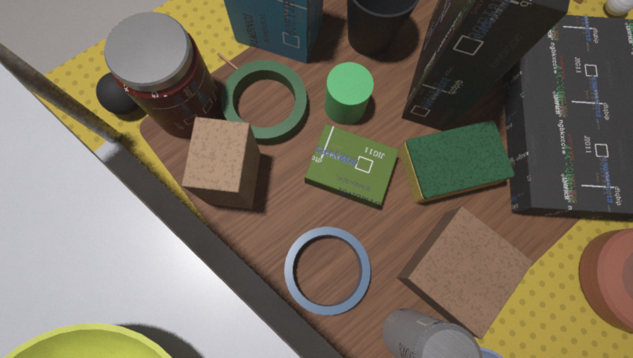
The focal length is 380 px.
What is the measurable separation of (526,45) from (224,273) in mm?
364

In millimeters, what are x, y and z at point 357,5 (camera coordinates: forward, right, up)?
(403, 45, 187)

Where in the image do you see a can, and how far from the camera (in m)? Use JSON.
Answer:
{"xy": [426, 336], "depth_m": 0.292}

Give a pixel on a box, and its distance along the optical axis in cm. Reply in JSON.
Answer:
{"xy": [465, 271], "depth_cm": 38.5}

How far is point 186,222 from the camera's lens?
1.419ft

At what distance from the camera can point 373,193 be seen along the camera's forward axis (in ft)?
1.39

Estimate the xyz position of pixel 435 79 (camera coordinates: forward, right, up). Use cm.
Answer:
(37.6, 11.9, 10.0)

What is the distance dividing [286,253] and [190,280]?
20.6cm

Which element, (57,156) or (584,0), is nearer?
(57,156)

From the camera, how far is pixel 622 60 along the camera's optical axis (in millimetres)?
460

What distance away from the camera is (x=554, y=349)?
0.42 meters

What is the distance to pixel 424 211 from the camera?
450 mm

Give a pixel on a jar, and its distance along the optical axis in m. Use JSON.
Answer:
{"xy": [162, 71], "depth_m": 0.340}

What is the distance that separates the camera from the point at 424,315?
352mm

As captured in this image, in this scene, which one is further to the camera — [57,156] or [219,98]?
[219,98]

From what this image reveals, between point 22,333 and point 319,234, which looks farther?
point 319,234

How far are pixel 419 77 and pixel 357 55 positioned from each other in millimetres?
101

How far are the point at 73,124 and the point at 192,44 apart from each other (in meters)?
0.21

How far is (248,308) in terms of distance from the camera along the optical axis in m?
0.23

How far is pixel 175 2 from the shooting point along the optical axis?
1.675ft
